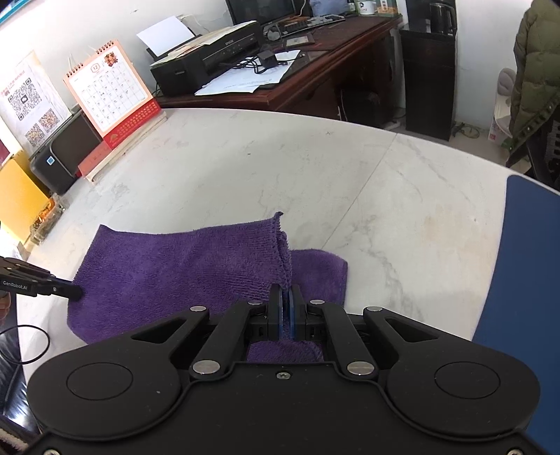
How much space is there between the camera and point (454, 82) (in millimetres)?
1029

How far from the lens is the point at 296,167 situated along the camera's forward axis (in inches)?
12.77

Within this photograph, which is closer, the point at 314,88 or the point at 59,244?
the point at 59,244

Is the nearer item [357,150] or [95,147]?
[357,150]

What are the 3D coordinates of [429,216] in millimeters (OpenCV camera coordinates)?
(143, -14, 228)

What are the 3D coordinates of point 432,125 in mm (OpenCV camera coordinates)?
(912, -643, 1323)

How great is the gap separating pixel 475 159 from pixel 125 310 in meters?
0.444

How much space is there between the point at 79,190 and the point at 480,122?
2048 millimetres

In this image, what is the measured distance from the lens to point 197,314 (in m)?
0.085

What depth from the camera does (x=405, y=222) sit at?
9.16 inches

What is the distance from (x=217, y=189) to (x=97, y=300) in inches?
8.69

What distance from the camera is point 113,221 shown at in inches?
15.38

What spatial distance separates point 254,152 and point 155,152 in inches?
10.36

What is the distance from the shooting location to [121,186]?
460mm

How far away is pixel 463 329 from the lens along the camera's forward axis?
0.519 feet

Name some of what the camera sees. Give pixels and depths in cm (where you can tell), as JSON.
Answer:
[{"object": "blue mat", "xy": [532, 263]}, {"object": "white marble table", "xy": [245, 175], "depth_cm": 34.5}]

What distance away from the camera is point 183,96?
0.761 metres
